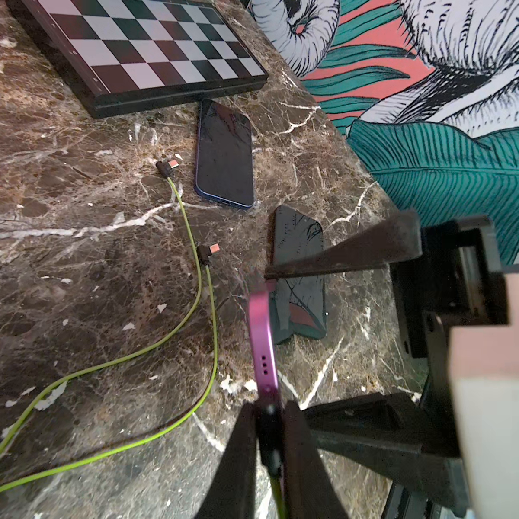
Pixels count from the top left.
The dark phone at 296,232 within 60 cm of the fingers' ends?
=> yes
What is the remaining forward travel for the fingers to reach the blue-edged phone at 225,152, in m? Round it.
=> ~0.30 m
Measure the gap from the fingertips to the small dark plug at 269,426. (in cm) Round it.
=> ~1 cm
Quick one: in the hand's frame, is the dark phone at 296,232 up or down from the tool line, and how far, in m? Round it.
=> down 0.05 m
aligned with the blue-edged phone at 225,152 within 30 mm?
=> no
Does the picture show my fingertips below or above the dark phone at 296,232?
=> below
